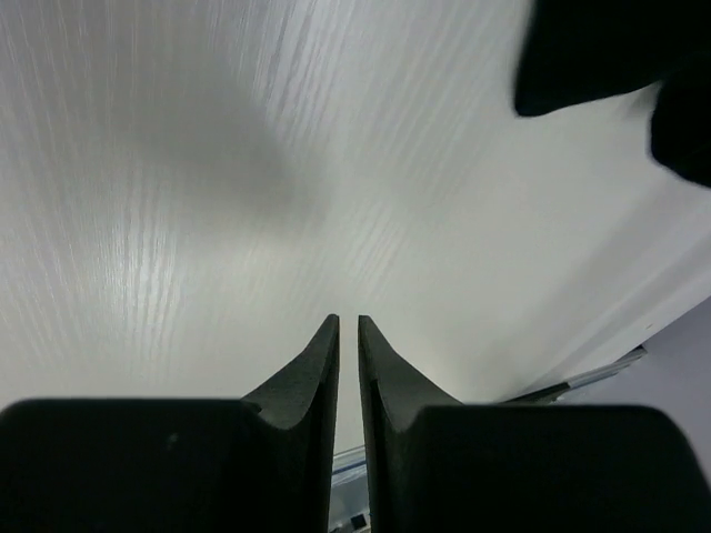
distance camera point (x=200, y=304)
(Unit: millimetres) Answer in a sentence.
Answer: From the viewpoint of this photo, point (x=200, y=304) is 177 millimetres away.
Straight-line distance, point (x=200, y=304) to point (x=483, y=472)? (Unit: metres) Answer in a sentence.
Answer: Point (x=200, y=304) and point (x=483, y=472) sit about 0.16 metres from each other.
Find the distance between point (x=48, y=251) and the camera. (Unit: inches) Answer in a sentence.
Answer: The z-distance from the camera to point (x=48, y=251) is 5 inches.
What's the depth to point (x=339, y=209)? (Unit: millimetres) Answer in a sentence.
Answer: Point (x=339, y=209) sits 165 millimetres from the camera.
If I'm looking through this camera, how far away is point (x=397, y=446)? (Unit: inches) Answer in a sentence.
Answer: Point (x=397, y=446) appears at a camera distance of 2 inches.
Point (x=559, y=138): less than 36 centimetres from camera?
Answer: yes
